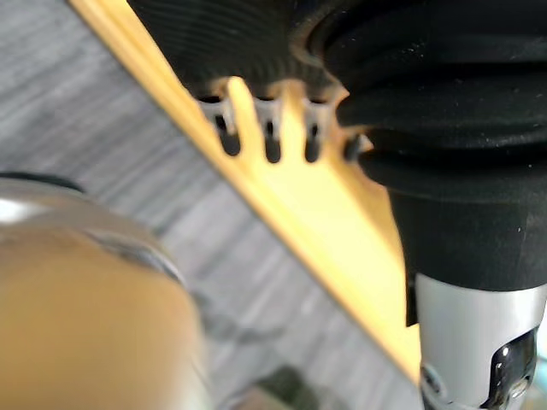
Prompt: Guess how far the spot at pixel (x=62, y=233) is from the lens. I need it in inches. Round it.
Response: 3

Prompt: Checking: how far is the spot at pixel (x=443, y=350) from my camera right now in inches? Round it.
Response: 4

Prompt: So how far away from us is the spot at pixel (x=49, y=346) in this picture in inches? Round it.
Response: 3

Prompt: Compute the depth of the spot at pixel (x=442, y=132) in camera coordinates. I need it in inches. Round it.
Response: 2

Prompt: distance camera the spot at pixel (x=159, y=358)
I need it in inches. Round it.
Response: 3

